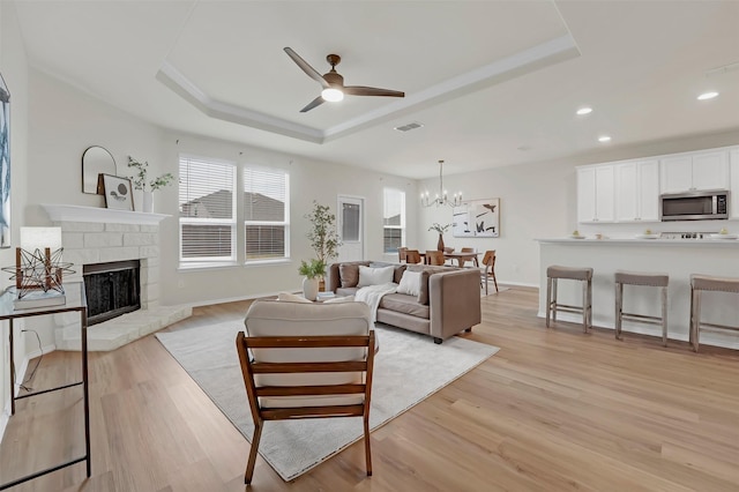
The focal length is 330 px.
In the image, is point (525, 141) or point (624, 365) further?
point (525, 141)

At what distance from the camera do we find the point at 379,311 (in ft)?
13.0

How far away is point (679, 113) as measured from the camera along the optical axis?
4266 mm

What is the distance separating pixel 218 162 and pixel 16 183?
3.03m

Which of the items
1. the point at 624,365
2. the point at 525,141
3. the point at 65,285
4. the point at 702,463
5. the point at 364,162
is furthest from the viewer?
the point at 364,162

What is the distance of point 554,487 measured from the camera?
1.50 meters

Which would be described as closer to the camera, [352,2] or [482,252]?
[352,2]

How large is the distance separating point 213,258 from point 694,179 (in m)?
7.79

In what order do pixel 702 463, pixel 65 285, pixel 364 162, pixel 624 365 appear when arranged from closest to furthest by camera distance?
pixel 702 463 → pixel 65 285 → pixel 624 365 → pixel 364 162

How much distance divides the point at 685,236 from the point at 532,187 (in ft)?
8.69

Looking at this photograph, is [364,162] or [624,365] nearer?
[624,365]

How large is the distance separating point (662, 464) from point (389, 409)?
1452mm

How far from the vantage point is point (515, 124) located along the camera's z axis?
4625 millimetres

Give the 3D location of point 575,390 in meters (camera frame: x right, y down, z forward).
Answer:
(1.54, 1.09, 2.44)

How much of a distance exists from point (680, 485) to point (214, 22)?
4.20m

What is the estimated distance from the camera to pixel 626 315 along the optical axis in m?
3.76

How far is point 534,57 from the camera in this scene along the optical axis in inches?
121

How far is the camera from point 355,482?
5.08ft

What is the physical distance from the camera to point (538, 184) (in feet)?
22.9

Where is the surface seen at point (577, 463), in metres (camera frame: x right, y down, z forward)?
(1.07, 1.12, 1.67)

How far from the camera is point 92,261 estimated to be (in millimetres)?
3648

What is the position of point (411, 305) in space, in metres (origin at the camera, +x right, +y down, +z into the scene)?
(0.47, 0.67, 3.65)

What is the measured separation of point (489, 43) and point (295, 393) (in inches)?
127
